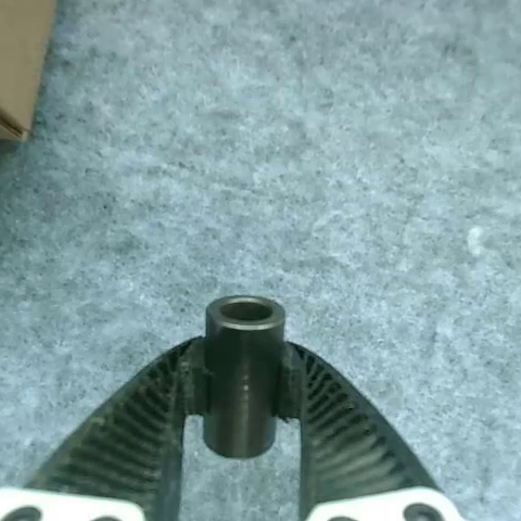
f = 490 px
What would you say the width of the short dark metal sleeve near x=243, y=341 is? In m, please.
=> 0.016
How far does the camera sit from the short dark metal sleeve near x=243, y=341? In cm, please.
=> 10.8
